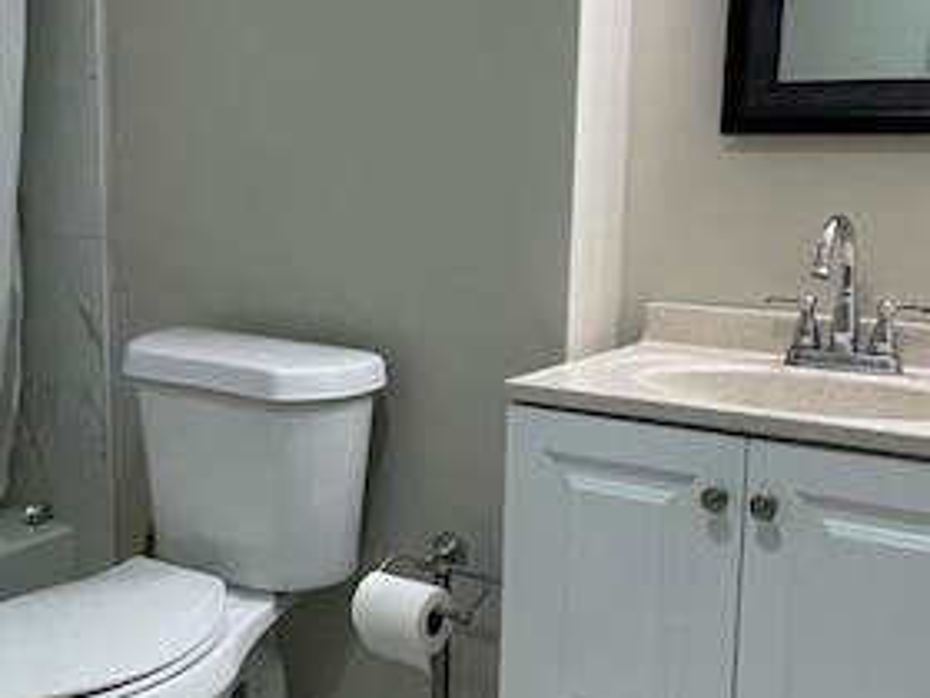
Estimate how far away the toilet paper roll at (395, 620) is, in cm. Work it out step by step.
Edges: (350, 604), (452, 631)
Physical size ≈ 14.8 cm
Size in the image = √((452 - 350)² + (631 - 604)²) = 106 px
Focal length ≈ 1090 px
Distance from the camera = focal length · physical size / size in the image = 1090 · 14.8 / 106 = 152.2 cm
